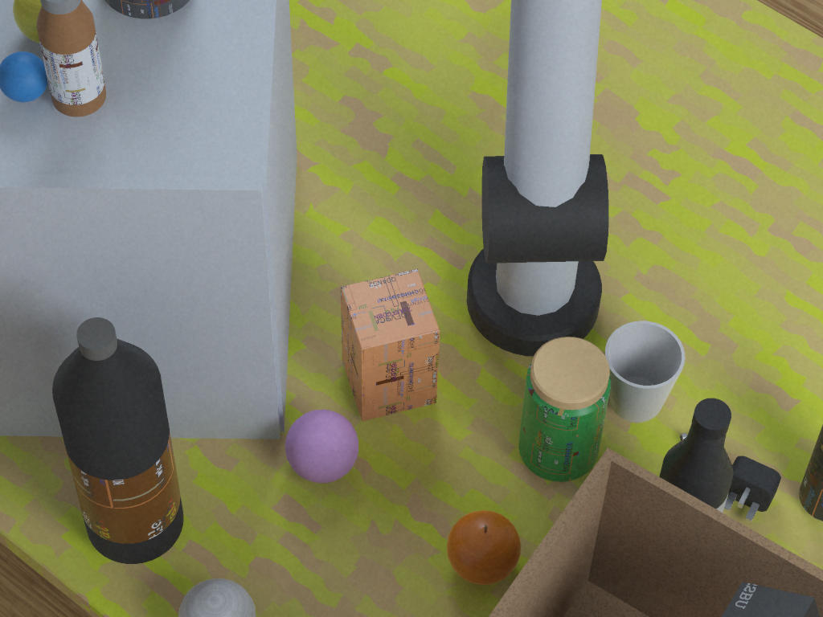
Report the point-to-point distance between the surface at [589, 611] and the plug @ [752, 486]. (Unit: centimetres) Tell me briefly. -> 19 cm or so.
What is the distance between the camera and the plug @ [752, 486] in centimetres? Answer in a sentence. -> Its depth is about 183 cm.
If I'm looking through this camera, how far away is the box @ [390, 344] in centimetres? Tell me briefly. -> 181 cm from the camera.
Camera distance of the bottle @ [119, 445] in centimetres? Tell me briefly. -> 165 cm.
What's the depth of the cup @ [642, 369] in this frame in centimetres? Tell me briefly. -> Close to 193 cm.
please estimate depth for the surface at [233, 414]
(Unit: centimetres) Tell me briefly. -> Roughly 186 cm from the viewpoint.
So how far is the box @ [390, 344] from the cup @ [642, 369] in centimetres? Tell me briefly. -> Estimated: 26 cm.
